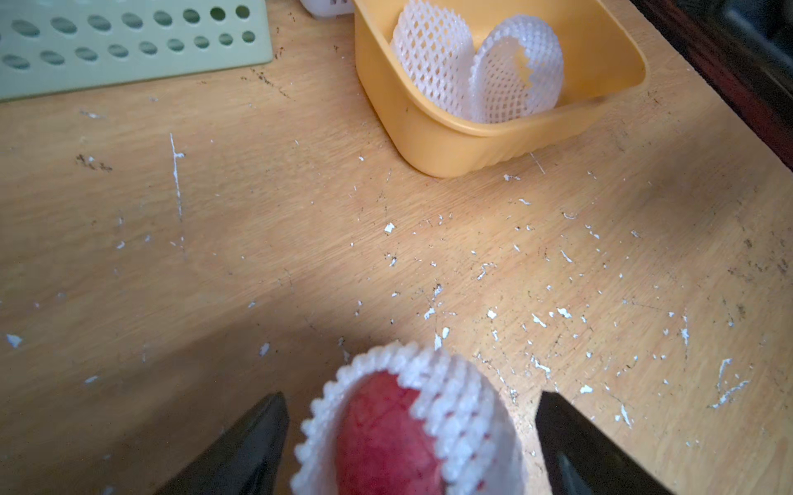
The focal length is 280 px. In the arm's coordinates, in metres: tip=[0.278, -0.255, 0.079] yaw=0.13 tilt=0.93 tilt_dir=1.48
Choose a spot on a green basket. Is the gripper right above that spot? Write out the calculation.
Green basket: pixel (213, 43)
Spot straight below the gripper: (406, 407)
Error right in the picture ≈ -0.122 m
Error up in the picture ≈ 0.202 m
Picture right, in the arm's axes = (cos(yaw), sin(yaw)) = (cos(0.13), sin(0.13)) = (0.992, 0.130)
Picture up, in the arm's axes = (-sin(yaw), cos(yaw)) = (-0.130, 0.992)
Move = error right · picture right + error up · picture up = -0.122 · (0.992, 0.130) + 0.202 · (-0.130, 0.992) = (-0.147, 0.185) m
Goal = tip + move = (0.278, -0.255) + (-0.147, 0.185) = (0.131, -0.070) m
Length of the move = √((-0.147)² + 0.185²) = 0.236 m
Lined up (within 0.02 m)? 0.236 ≥ 0.02, so no
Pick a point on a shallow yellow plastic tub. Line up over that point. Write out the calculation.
Shallow yellow plastic tub: pixel (447, 145)
Spot straight below the gripper: (406, 407)
Error right in the picture ≈ 0.033 m
Error up in the picture ≈ 0.136 m
Picture right, in the arm's axes = (cos(yaw), sin(yaw)) = (cos(0.13), sin(0.13)) = (0.992, 0.130)
Picture up, in the arm's axes = (-sin(yaw), cos(yaw)) = (-0.130, 0.992)
Move = error right · picture right + error up · picture up = 0.033 · (0.992, 0.130) + 0.136 · (-0.130, 0.992) = (0.015, 0.139) m
Goal = tip + move = (0.278, -0.255) + (0.015, 0.139) = (0.293, -0.116) m
Length of the move = √(0.015² + 0.139²) = 0.140 m
Lined up already (within 0.02 m)? 0.140 ≥ 0.02, so no
